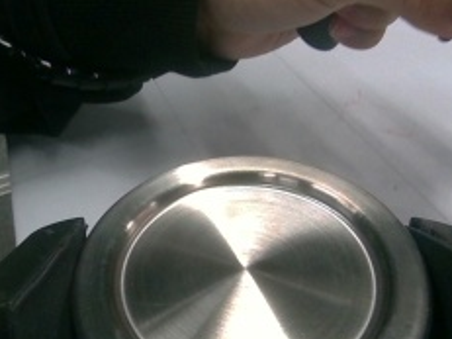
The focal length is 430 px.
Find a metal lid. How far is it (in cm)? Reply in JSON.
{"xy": [251, 302], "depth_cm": 7.7}
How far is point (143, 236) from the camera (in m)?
0.087
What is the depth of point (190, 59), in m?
0.188
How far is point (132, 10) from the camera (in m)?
0.176
